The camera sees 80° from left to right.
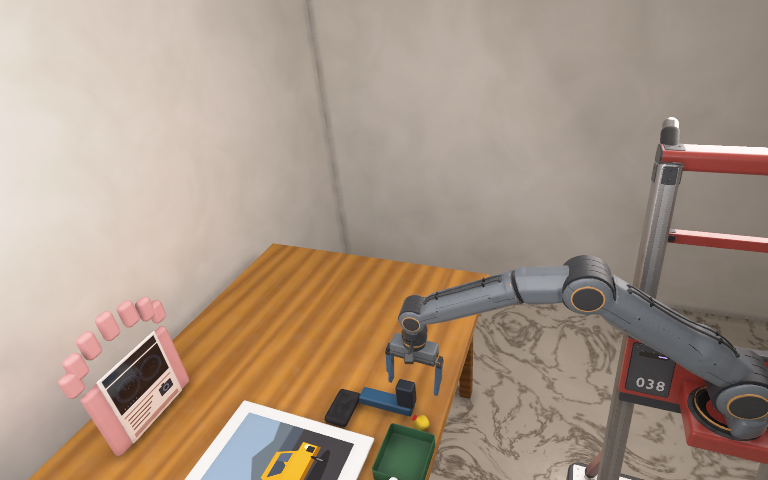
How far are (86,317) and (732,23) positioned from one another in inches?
113.75

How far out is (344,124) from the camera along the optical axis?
9.829 feet

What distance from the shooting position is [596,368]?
2.502 meters

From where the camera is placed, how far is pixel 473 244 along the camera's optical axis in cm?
312.1

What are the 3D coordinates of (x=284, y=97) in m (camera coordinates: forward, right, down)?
(2.579, -0.556, -0.796)

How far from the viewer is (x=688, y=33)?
210.8 cm

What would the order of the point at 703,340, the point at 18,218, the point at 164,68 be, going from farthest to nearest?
the point at 164,68, the point at 18,218, the point at 703,340

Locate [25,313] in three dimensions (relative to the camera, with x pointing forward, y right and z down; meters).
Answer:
(1.437, -1.116, 0.229)

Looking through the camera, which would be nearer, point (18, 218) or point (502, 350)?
point (18, 218)

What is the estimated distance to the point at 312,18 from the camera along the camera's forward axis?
8.872ft

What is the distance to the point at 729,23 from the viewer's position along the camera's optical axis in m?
2.037

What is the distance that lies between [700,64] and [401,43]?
147.4 centimetres

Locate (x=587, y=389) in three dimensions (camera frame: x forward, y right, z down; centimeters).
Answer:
(239.3, 105.5, 77.5)

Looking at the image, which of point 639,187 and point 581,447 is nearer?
point 581,447

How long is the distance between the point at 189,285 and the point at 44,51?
3.411 ft

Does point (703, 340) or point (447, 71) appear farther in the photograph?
point (447, 71)

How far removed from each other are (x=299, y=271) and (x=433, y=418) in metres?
1.022

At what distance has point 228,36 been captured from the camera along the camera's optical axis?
211.5 cm

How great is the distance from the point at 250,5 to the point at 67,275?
148.4 centimetres

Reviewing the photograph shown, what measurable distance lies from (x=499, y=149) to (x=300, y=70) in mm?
1252

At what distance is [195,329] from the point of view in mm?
1908

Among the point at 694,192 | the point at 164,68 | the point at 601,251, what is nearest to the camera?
the point at 164,68

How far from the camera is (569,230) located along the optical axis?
2819 mm
